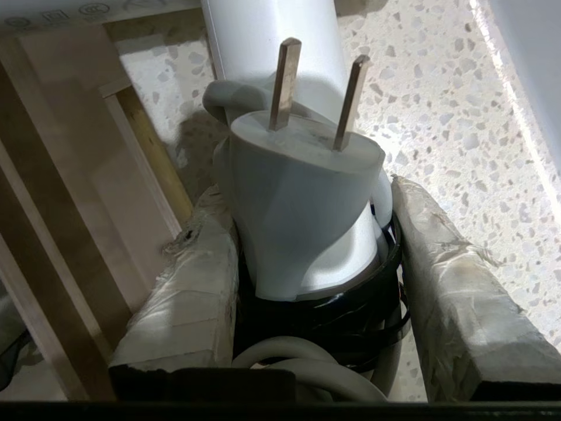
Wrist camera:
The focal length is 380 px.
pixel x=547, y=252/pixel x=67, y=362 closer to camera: Pixel x=547, y=252
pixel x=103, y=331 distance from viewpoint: 0.618 m
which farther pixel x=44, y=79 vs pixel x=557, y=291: Pixel x=44, y=79
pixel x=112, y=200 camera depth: 0.639 m
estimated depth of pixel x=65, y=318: 0.565 m
